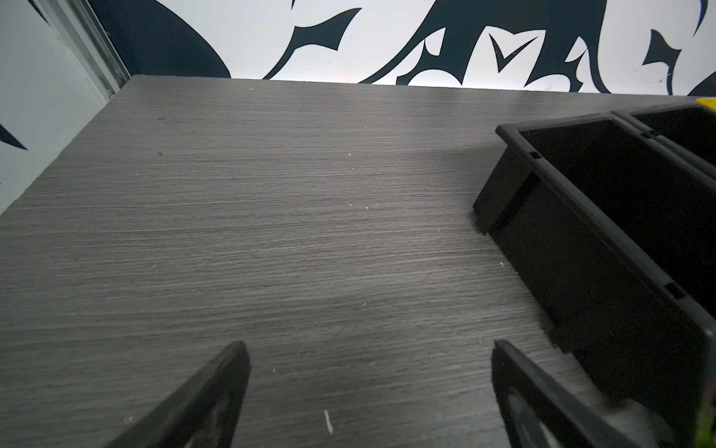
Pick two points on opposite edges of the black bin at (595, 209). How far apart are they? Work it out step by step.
Actual span ≈ 18.7 cm
Edges: (594, 115), (594, 382)
Span in the image = 382 - 115 = 267 px
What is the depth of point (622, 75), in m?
0.472
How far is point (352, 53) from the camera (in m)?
0.391
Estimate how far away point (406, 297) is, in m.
0.181
